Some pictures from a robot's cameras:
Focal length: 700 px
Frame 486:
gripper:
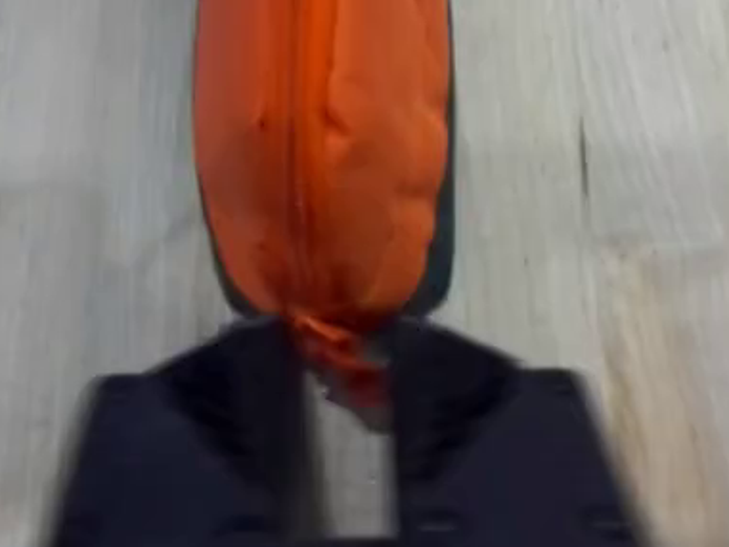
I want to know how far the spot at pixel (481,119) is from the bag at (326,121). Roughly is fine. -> Around 92 millimeters.
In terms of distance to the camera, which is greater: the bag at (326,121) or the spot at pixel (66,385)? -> The spot at pixel (66,385).
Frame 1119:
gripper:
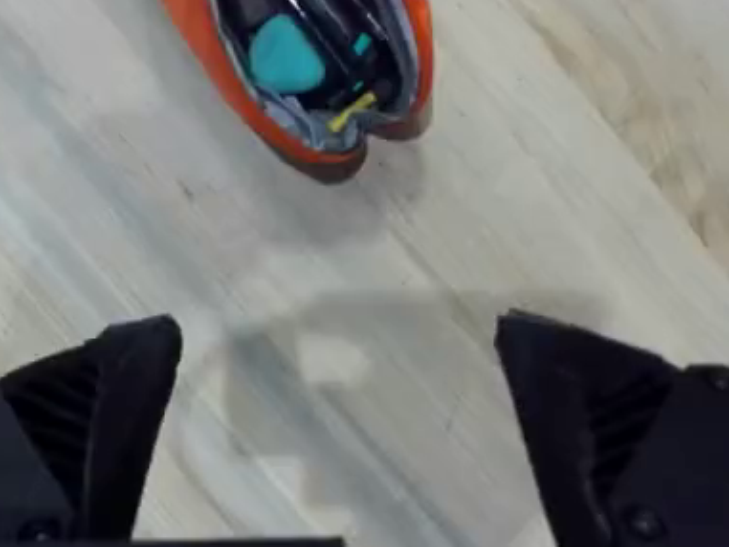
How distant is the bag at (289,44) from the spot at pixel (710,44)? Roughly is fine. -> Around 240 millimeters.
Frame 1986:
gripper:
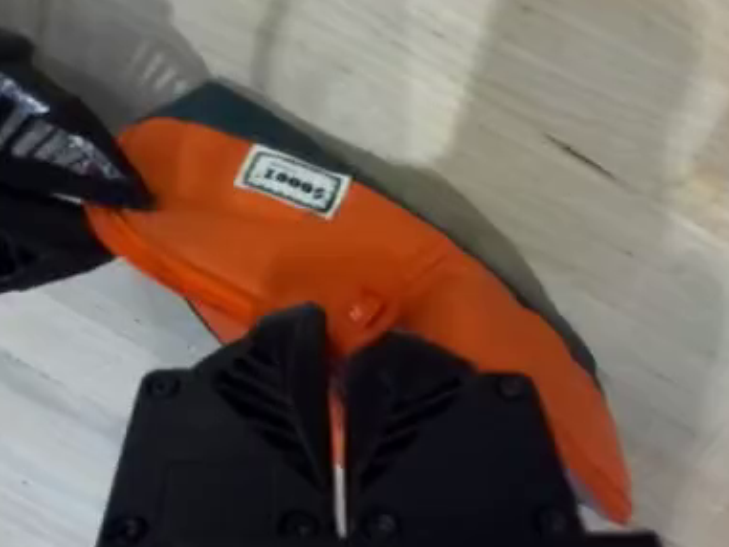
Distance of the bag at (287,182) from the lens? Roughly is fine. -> Around 236 millimeters.
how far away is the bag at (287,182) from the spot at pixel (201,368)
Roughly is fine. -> Around 86 millimeters.
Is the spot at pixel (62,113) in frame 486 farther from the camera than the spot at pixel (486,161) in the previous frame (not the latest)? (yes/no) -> No.
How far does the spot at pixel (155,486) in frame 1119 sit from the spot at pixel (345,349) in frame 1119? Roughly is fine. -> Around 137 millimeters.
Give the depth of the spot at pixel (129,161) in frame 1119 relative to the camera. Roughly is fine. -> Around 397 millimeters.
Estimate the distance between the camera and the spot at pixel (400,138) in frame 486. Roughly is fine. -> Around 196 millimeters.
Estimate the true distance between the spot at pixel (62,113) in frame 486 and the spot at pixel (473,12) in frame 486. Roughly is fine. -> Around 159 millimeters.
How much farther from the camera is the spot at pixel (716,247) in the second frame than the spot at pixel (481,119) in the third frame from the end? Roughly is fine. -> 157 millimeters.
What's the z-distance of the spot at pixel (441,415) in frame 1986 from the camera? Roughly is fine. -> Around 163 millimeters.
